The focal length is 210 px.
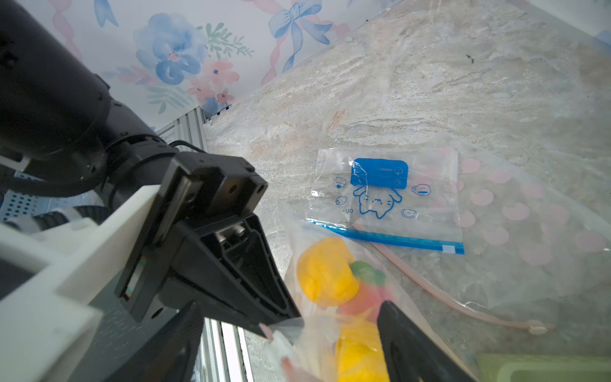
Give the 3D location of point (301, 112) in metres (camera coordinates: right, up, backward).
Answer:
(0.022, 0.168, -0.495)

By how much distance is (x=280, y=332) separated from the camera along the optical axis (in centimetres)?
12.0

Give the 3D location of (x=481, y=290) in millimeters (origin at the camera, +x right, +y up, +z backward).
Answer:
(253, -124, -285)

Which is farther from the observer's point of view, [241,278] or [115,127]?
[115,127]

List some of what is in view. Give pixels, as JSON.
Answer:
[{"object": "zip-top bag", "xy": [298, 344]}]

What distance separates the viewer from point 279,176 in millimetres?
453

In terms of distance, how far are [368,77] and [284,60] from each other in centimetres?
25.9

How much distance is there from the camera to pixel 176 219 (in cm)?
12.1

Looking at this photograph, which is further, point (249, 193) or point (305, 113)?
point (305, 113)

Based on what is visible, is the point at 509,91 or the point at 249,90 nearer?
the point at 509,91

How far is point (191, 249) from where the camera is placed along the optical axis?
0.110 metres

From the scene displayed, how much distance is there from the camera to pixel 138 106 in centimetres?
58.3

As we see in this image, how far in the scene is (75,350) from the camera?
64 millimetres

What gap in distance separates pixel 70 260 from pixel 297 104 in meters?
0.494

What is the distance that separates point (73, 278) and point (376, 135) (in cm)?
43.7

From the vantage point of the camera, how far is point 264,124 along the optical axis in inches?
20.44

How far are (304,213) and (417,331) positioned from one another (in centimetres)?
33.5

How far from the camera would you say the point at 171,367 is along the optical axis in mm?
73
